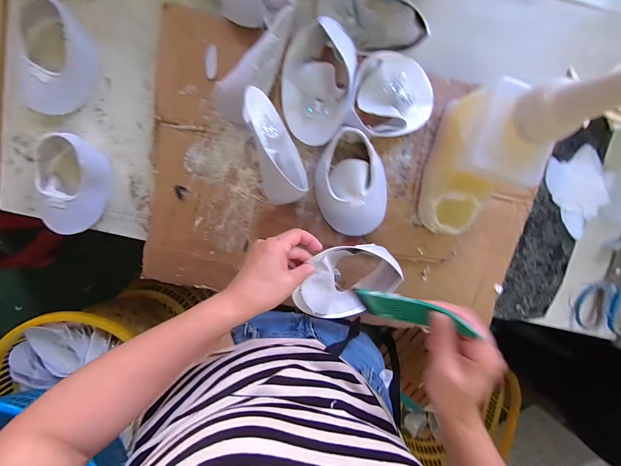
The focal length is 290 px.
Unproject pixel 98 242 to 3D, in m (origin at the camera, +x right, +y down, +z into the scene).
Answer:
(-0.938, 0.041, 1.263)

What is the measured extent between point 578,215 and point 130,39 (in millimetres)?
810

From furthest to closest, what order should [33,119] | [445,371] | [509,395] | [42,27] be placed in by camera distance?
[509,395] > [33,119] > [42,27] > [445,371]

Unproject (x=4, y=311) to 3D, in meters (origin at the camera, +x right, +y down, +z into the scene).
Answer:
(-1.436, 0.370, 1.342)

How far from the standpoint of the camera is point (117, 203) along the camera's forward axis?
1.678 feet

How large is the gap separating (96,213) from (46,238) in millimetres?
876

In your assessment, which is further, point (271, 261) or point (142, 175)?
point (142, 175)

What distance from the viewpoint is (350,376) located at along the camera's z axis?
13.67 inches

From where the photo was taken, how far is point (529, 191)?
48.5 centimetres

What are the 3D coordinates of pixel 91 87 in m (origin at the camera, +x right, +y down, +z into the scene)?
(-0.360, -0.239, 0.470)

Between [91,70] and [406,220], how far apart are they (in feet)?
1.880

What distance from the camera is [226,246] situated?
19.82 inches

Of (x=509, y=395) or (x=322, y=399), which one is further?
(x=509, y=395)

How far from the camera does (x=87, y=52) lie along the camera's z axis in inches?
17.70

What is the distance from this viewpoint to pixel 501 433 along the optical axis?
1106 mm

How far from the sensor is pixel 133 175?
505 mm

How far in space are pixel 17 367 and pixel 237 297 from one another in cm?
85.2

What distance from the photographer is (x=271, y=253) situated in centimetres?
32.3

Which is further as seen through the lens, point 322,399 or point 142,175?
point 142,175

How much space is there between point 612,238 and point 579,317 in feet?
0.521

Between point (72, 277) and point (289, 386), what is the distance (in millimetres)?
1339

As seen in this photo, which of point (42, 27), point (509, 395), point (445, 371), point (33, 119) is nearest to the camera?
point (445, 371)

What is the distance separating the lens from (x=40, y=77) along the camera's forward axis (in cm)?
44.8
